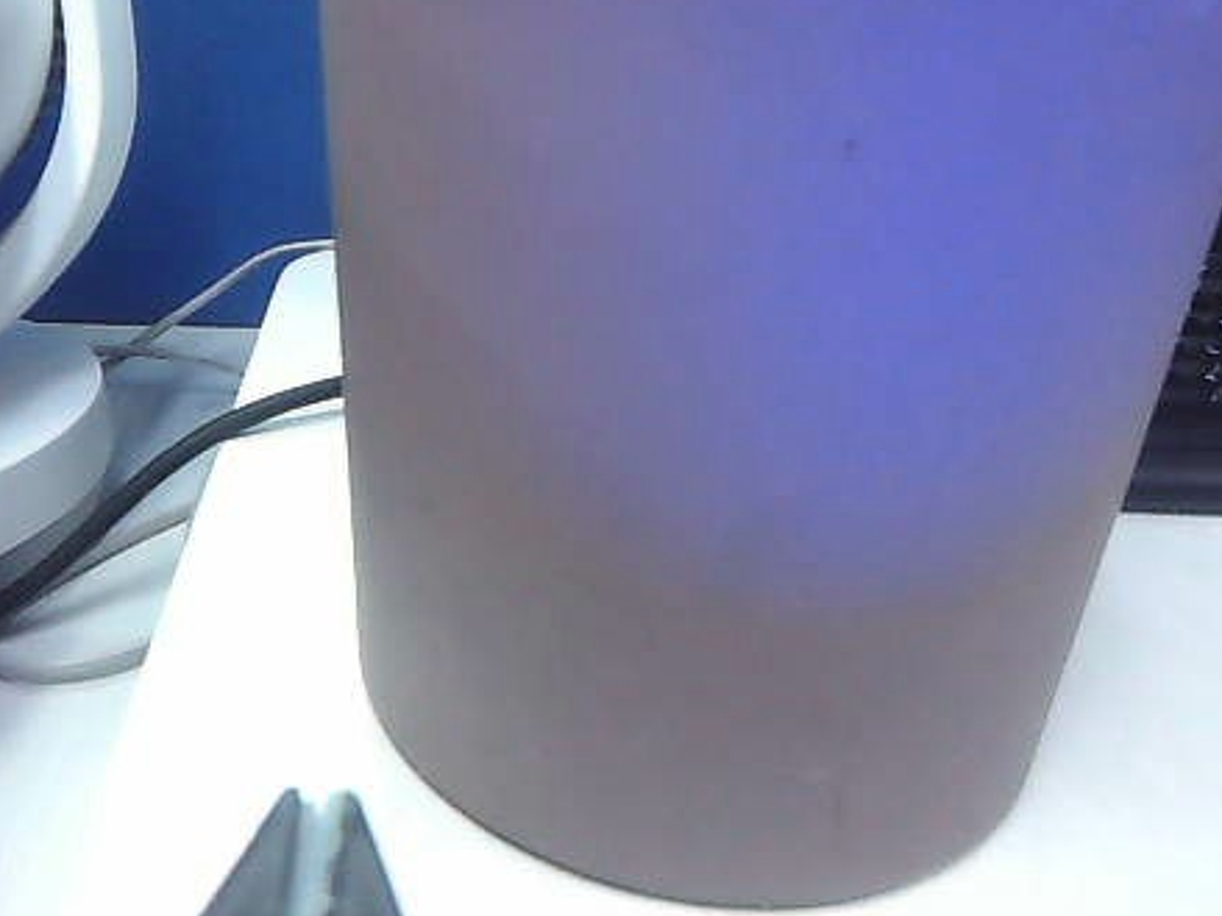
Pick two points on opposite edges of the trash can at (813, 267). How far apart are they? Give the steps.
Physical size ≈ 15.4 cm
Endpoints: (340, 267), (1201, 267)
Apparent size = 1201 - 340 = 861 px
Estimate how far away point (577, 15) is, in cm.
19.0
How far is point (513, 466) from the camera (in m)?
0.231
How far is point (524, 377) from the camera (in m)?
0.222
